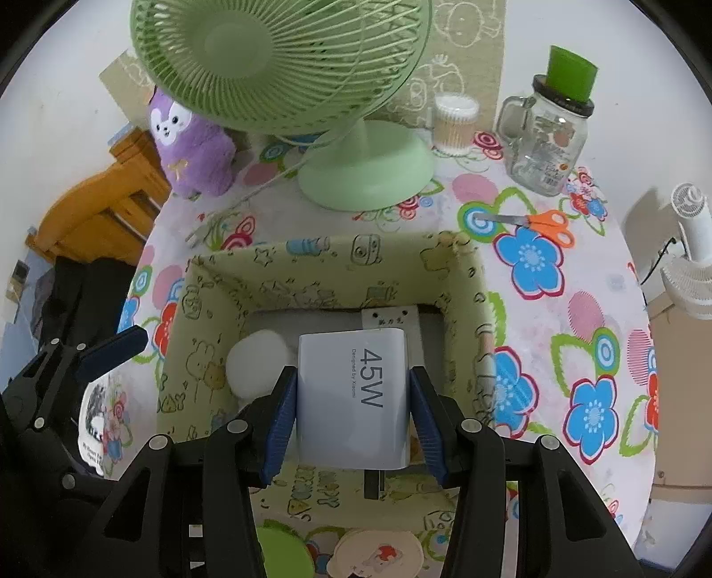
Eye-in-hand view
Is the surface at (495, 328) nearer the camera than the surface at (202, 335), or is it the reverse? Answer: The surface at (202, 335).
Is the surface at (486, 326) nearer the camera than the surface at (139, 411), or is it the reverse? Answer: The surface at (486, 326).
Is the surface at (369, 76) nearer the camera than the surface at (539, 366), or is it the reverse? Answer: The surface at (369, 76).
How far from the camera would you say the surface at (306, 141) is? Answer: 13.3 inches.
